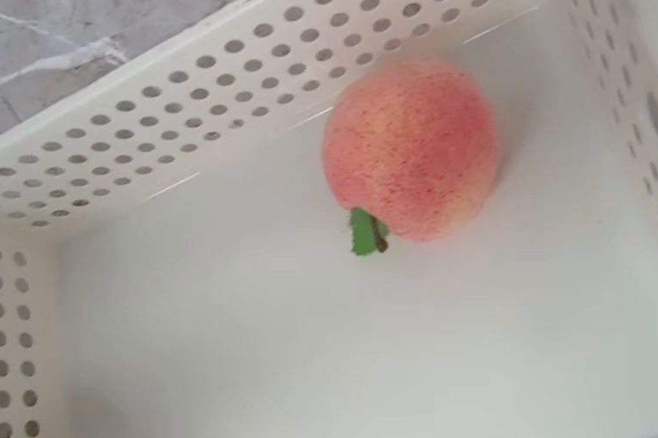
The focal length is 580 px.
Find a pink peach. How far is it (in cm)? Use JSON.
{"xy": [409, 148], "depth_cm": 21.3}
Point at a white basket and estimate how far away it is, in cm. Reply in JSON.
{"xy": [398, 433], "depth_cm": 25.9}
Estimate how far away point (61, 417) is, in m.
0.317
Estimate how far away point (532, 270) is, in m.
0.253
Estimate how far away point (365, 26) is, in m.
0.262
